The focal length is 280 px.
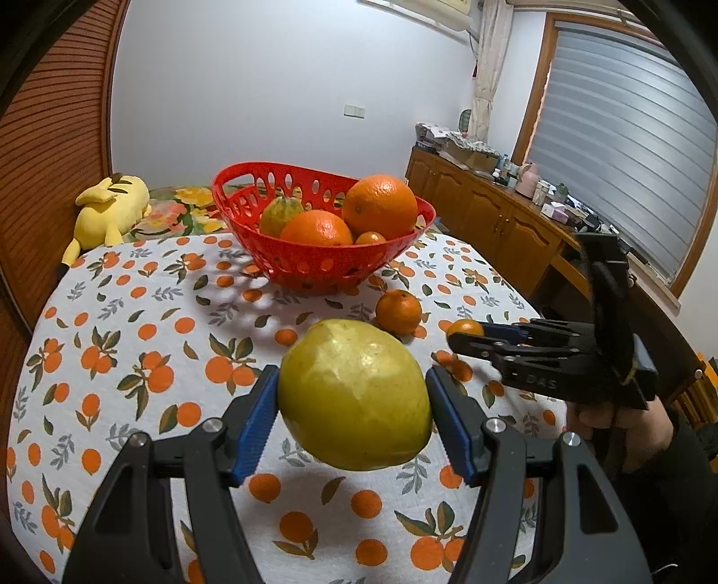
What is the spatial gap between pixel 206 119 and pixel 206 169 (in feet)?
1.29

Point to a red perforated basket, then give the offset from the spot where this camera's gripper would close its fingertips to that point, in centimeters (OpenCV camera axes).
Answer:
(323,265), offset (-2.7, -6.1, 9.6)

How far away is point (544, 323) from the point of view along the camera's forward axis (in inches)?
8.60

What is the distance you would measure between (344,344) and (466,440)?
0.175 ft

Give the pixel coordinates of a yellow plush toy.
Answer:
[110,210]

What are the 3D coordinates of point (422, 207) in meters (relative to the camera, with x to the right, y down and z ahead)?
(0.077, -0.107, 0.308)

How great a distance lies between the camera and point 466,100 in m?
1.90

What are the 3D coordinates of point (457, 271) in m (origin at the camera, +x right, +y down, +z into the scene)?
(0.158, -0.041, 0.414)

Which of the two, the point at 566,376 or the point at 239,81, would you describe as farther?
the point at 239,81

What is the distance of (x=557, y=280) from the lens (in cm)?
127.6

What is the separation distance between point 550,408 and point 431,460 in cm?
16.7

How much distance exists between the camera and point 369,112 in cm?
181.2

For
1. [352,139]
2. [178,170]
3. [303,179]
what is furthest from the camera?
[352,139]

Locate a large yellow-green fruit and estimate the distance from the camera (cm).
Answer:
(354,395), 8.6 cm

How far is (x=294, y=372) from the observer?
0.315 feet

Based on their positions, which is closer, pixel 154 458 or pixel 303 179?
pixel 154 458

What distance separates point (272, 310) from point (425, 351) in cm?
15.8

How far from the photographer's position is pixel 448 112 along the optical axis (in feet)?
6.43

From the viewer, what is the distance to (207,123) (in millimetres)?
1444

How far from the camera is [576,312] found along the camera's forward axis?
1.22 m
